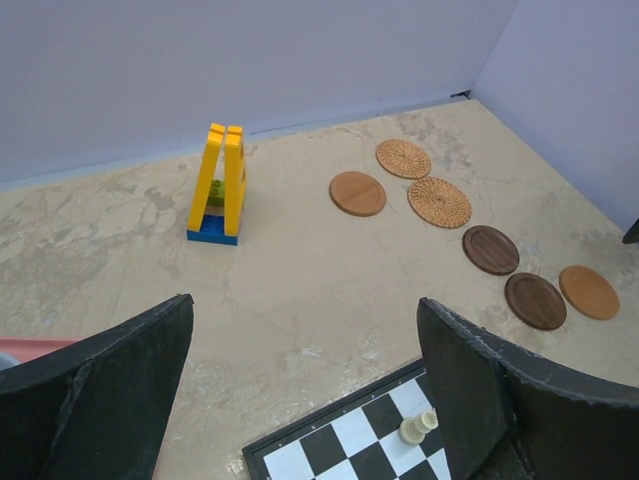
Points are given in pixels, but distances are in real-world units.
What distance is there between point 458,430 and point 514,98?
884 mm

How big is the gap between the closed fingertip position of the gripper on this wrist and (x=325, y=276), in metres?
0.364

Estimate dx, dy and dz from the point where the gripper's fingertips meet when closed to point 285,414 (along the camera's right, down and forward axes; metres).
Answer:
(-0.034, 0.153, 0.253)

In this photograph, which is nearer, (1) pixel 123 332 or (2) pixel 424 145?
(1) pixel 123 332

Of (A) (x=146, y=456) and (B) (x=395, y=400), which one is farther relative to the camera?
(B) (x=395, y=400)

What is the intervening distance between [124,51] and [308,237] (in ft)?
1.072

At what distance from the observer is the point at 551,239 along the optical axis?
0.639 m

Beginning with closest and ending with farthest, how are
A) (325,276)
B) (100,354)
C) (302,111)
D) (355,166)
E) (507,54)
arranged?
(100,354) → (325,276) → (355,166) → (302,111) → (507,54)

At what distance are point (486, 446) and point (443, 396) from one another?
30mm

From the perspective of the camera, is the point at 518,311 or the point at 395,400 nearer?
the point at 395,400

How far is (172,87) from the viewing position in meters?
0.540

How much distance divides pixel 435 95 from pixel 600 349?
59.1cm

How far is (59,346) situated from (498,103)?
0.906 meters

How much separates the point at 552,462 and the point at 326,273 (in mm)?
453

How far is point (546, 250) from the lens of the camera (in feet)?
2.035

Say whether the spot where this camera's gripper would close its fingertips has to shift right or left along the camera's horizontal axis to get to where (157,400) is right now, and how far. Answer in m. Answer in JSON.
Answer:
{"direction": "left", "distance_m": 0.043}

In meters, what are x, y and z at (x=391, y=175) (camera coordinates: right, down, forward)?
(0.111, -0.114, 0.656)

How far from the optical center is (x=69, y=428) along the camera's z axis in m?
0.076

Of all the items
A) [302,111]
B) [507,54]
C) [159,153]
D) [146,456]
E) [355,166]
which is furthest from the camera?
[507,54]

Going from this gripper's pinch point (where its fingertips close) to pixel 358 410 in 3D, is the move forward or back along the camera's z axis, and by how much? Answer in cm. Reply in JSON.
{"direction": "forward", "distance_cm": 24.9}

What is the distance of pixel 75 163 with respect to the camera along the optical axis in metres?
0.549

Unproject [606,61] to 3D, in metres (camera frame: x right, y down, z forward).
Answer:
(0.485, -0.313, 0.665)

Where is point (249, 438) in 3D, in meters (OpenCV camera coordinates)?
(-0.076, 0.192, 0.381)

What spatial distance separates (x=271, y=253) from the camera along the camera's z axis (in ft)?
1.696

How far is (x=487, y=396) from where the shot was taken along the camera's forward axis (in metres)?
0.087

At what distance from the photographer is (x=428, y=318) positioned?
134mm

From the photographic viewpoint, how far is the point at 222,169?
0.590m
